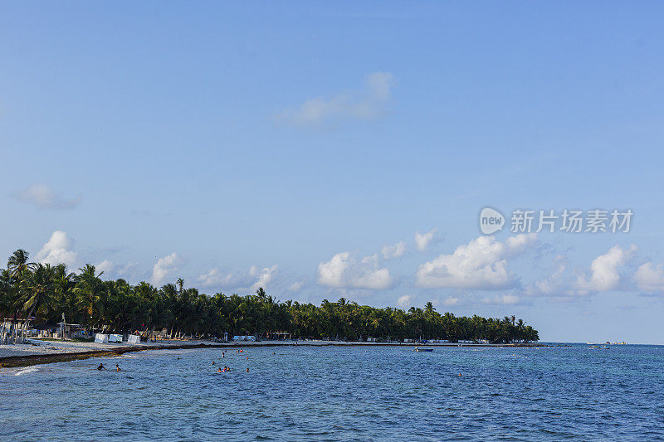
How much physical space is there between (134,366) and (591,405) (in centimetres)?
5859

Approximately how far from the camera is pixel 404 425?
39.9 meters

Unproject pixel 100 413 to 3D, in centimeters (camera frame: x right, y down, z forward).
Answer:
(-1616, 1347, 3891)

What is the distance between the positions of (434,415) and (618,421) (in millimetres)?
15334

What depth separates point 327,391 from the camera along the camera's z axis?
197 feet

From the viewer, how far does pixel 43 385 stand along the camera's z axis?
50.7 meters

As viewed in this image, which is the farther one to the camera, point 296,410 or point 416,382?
point 416,382

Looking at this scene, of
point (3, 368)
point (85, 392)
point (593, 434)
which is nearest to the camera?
point (593, 434)

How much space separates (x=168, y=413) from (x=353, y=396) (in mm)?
20801

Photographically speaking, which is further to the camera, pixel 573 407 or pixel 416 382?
pixel 416 382

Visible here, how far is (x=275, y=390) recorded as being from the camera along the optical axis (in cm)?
5956

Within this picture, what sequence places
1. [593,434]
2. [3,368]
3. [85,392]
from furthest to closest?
[3,368] → [85,392] → [593,434]

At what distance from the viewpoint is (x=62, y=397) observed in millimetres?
44438

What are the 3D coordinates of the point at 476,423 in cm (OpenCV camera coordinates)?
(1095, 1540, 4231)

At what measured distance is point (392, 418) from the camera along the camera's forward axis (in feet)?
140

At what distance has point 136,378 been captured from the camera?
62.4m

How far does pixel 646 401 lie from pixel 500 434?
34345 mm

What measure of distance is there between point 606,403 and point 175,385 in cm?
4588

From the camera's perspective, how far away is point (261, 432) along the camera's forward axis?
115 ft

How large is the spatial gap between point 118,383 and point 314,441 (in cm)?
3217

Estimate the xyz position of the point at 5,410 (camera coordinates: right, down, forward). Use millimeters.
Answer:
(-21721, 12585, 37000)

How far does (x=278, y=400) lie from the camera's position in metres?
50.6

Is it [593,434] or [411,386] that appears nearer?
[593,434]
